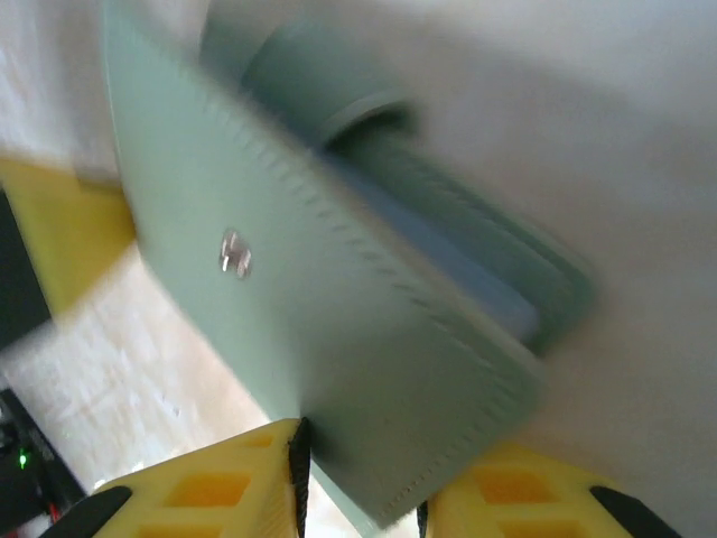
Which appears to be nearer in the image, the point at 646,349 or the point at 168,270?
the point at 646,349

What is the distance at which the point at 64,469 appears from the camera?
355 mm

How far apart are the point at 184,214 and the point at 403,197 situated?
5.1 centimetres

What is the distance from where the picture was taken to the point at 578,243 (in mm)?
68

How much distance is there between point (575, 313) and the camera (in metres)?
0.07

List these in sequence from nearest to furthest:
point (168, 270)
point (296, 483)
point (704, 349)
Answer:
1. point (704, 349)
2. point (296, 483)
3. point (168, 270)

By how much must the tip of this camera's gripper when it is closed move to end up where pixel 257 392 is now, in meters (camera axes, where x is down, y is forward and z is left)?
(-0.006, 0.015, 0.026)

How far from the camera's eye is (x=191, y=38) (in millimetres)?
114

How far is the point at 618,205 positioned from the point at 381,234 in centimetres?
3.5

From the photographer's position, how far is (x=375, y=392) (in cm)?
7.2

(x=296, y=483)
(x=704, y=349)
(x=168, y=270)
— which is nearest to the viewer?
(x=704, y=349)

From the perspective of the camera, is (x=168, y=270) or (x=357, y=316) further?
(x=168, y=270)

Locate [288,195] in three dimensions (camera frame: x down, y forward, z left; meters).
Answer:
(-0.012, 0.070, 0.011)

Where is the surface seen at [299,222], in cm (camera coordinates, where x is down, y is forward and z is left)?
(-0.8, 7.0, 0.9)

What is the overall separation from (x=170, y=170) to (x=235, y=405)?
87 mm

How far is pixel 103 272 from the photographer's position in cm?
11.7

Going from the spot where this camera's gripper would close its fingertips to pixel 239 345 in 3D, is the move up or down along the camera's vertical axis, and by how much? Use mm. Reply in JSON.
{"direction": "up", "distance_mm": 18}

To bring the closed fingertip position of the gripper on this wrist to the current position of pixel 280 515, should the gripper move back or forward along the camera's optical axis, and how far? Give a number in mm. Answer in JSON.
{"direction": "back", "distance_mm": 20}

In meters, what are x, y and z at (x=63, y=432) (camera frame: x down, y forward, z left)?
(0.119, 0.329, 0.223)

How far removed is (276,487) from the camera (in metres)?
0.07

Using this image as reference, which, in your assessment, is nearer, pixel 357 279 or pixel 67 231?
pixel 357 279

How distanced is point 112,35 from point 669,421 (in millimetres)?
123

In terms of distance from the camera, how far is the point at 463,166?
7.7 centimetres

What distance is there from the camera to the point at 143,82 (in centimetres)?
8.8

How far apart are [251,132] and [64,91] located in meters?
0.15

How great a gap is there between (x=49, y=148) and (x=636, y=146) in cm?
22.8

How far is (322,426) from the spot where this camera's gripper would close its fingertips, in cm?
1.1
